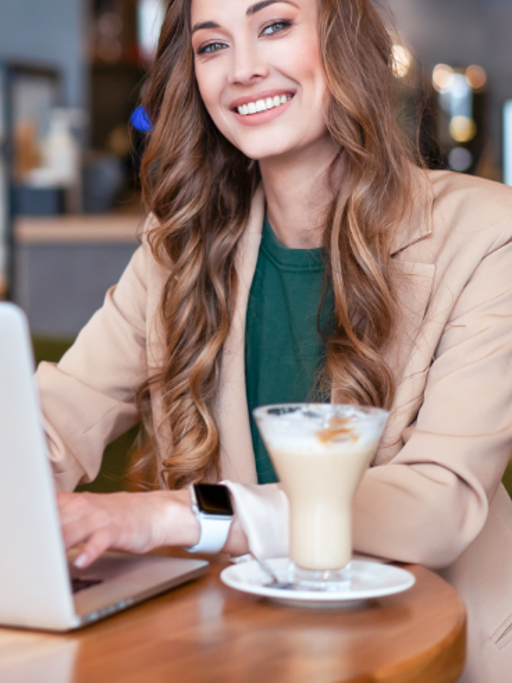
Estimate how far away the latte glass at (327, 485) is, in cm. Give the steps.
Opposite edges: (320, 403), (320, 588)
Real size: about 13.7 cm
Size in the image = 588 - 403 = 185 px
Focal length: about 1190 px
Depth = focal length * real size / size in the image = 1190 * 13.7 / 185 = 88.1 cm
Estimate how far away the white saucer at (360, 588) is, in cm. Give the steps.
Opposite edges: (222, 580), (415, 580)
Real size: about 14.8 cm
Size in the image = 415 - 222 = 193 px
Depth = focal length * real size / size in the image = 1190 * 14.8 / 193 = 91.3 cm
